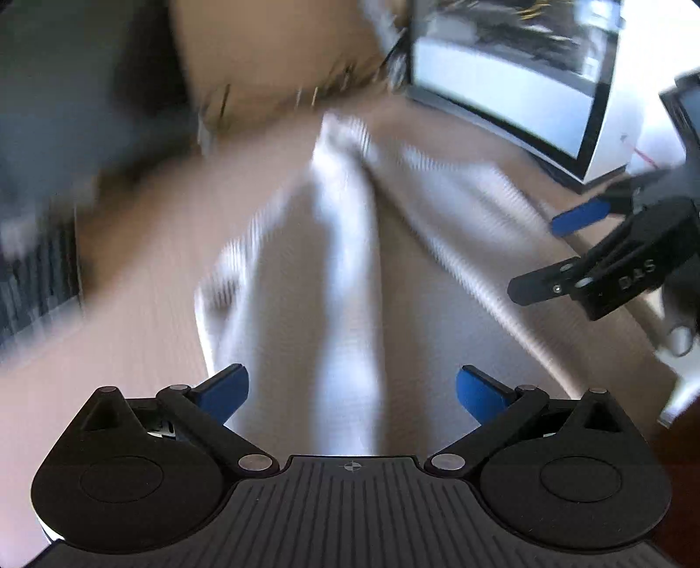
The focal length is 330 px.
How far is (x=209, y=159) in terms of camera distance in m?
0.370

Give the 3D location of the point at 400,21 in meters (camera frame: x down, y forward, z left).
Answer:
(-0.426, 0.385, -0.080)

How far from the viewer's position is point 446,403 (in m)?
0.162

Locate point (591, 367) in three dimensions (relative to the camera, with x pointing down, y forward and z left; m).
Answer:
(0.052, 0.164, -0.156)

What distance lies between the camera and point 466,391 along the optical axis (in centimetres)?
12.2

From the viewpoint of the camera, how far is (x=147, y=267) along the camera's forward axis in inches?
9.82

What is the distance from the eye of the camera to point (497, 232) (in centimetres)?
23.7

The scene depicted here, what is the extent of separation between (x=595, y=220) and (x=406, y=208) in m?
0.153

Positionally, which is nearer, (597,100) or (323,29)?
(597,100)

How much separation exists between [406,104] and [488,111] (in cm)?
14.5

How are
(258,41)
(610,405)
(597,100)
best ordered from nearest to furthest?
(610,405), (597,100), (258,41)

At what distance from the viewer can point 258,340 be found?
18.4cm

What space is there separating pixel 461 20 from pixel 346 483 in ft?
1.585

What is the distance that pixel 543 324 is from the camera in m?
0.187

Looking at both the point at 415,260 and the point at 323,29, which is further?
the point at 323,29

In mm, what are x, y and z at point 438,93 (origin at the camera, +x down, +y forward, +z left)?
(-294, 417, -132)

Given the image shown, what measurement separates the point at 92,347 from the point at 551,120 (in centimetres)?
49.6

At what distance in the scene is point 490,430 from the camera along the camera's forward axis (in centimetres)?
7.0

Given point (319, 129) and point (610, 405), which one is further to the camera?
point (319, 129)

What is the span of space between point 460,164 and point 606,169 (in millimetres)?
196

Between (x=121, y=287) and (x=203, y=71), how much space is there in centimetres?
33.6

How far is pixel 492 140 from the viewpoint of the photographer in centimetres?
36.1

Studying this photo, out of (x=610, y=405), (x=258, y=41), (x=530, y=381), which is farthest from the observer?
(x=258, y=41)
